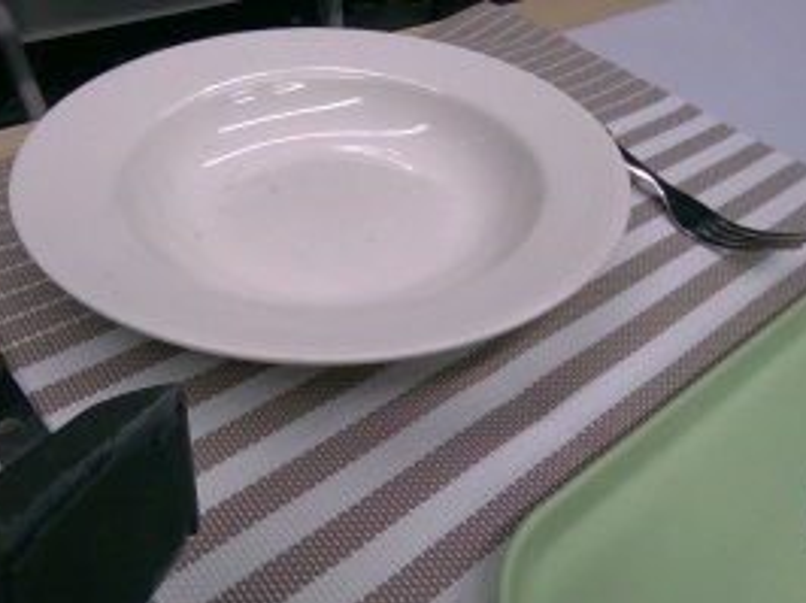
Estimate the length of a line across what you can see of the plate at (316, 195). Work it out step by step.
Actual span ≈ 19.9 cm
Opposite edges: (10, 196), (628, 196)
Span in pixels = 628 - 10 = 618 px
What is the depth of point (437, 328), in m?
0.179
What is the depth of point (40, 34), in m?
1.210
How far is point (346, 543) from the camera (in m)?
0.170
